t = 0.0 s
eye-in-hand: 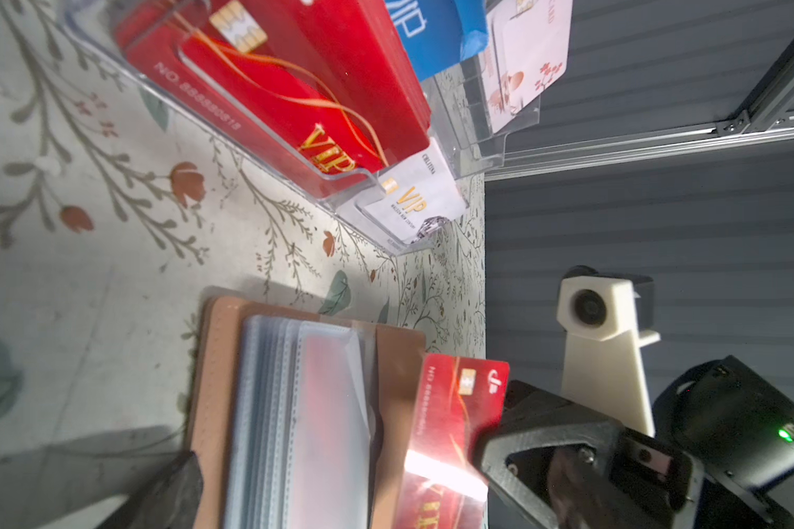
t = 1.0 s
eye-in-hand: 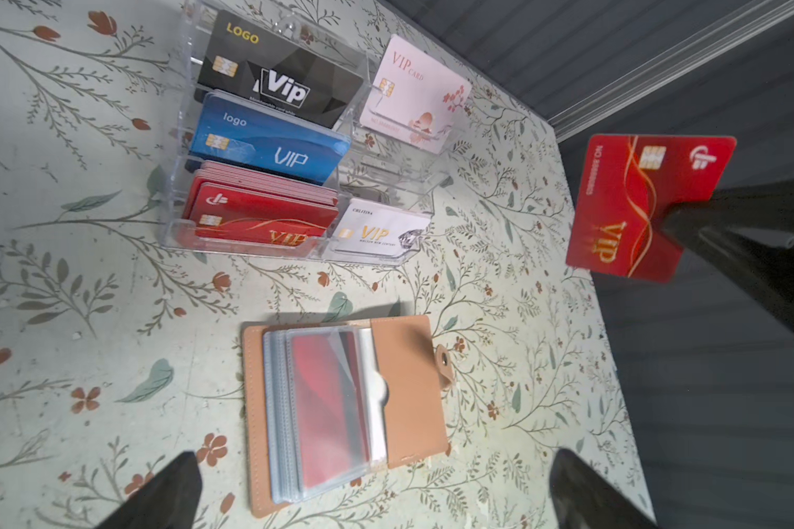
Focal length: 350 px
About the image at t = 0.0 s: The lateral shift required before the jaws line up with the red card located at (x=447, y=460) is 3 cm right.
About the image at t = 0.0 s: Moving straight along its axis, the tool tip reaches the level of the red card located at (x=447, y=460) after 4 cm.
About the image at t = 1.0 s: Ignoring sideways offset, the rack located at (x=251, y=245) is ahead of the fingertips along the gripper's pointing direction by 16 cm.
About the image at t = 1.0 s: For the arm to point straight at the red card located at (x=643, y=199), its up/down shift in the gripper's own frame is 4 cm up.
